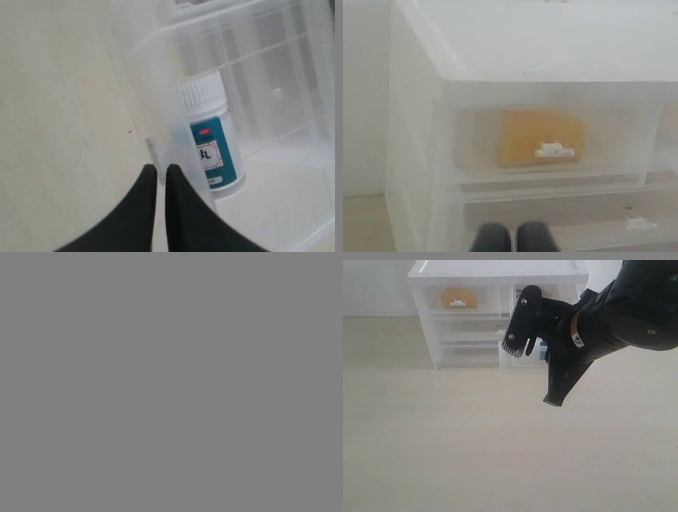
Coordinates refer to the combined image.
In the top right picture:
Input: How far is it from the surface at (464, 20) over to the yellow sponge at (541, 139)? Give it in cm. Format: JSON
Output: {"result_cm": 15.2}
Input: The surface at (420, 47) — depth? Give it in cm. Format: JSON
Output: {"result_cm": 44.1}
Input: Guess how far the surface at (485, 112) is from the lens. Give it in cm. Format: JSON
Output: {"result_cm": 41.6}
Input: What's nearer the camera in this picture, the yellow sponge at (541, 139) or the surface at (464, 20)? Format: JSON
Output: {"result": "yellow sponge at (541, 139)"}
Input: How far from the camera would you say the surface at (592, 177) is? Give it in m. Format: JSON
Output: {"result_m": 0.469}
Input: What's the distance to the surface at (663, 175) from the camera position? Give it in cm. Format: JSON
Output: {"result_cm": 49.1}
